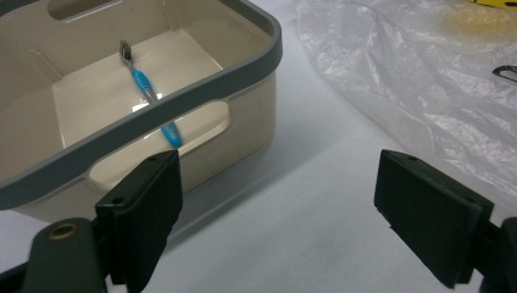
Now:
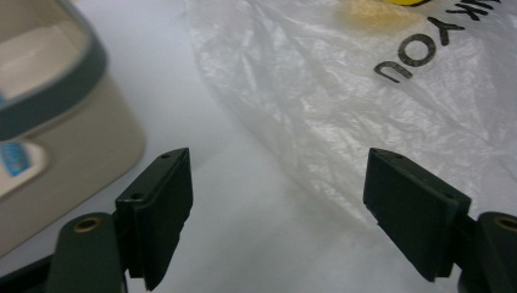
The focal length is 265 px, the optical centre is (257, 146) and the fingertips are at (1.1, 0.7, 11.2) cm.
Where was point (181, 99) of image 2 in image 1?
[302, 92]
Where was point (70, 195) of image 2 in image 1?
[221, 161]
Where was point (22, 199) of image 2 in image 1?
[201, 155]
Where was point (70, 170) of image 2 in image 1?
[233, 136]
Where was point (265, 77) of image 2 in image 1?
[384, 75]
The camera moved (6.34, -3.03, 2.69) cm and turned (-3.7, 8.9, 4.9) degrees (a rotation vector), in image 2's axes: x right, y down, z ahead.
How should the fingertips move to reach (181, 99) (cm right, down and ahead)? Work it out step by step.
Same point in image 1: (302, 92)
Lens distortion: small
Without the rotation = (302, 92) rotated by (3.7, -8.9, -4.9) degrees = (255, 73)
Disparity in x = 255 - 181 = 74 px
Pixels from centre = 255 - 257 = -2 px
Depth = (focal length × move right - pixels from centre × move ahead) / disparity = (265 × 6.34 - (-2) × 2.69) / 74 = (1680.1 - (-5.38)) / 74 = 1685.48 / 74 = 22.8 cm
Right of the camera = (x - centre x) × depth / focal length = (181 - 257) × 22.8 / 265 = -6.5 cm
Down from the camera = (y - centre y) × depth / focal length = (99 - 146) × 22.8 / 265 = -4.0 cm
From the fingertips = (right, down, depth) - fingertips = (-6.5, -4.0, 22.8) - (1.1, 0.7, 11.2) = (-7.6, -4.7, 11.6) cm
If I closed now, would that point be between the fingertips? no
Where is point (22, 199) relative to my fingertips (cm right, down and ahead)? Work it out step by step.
Same point in image 1: (201, 155)
Lens distortion: small
Without the rotation = (201, 155) rotated by (3.7, -8.9, -4.9) degrees = (157, 145)
Disparity in x = 157 - 22 = 135 px
Pixels from centre = 157 - 257 = -100 px
Depth = (focal length × move right - pixels from centre × move ahead) / disparity = (265 × 6.34 - (-100) × 2.69) / 135 = (1680.1 - (-269)) / 135 = 1949.1 / 135 = 14.4 cm
Right of the camera = (x - centre x) × depth / focal length = (22 - 257) × 14.4 / 265 = -12.8 cm
Down from the camera = (y - centre y) × depth / focal length = (199 - 146) × 14.4 / 265 = 2.9 cm
From the fingertips = (right, down, depth) - fingertips = (-12.8, 2.9, 14.4) - (1.1, 0.7, 11.2) = (-13.9, 2.2, 3.2) cm
If I closed now, would that point be between the fingertips? no
